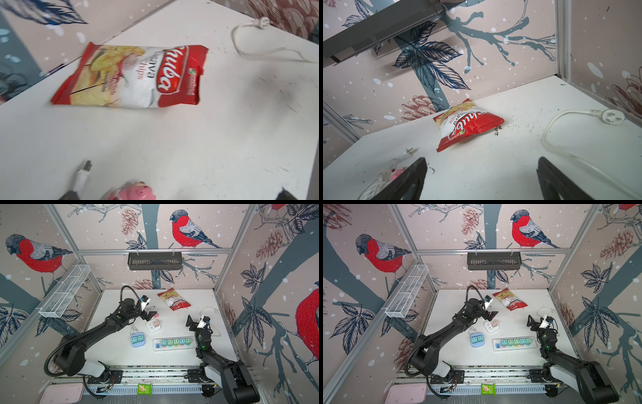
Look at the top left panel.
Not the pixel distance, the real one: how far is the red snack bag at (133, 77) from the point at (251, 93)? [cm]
Approximately 24.8 centimetres.
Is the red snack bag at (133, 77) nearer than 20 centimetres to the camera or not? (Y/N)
N.
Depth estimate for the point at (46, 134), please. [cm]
Approximately 37.3 centimetres.
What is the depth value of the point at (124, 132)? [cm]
Approximately 36.9 centimetres.
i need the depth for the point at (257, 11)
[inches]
Approximately 24.3 inches.
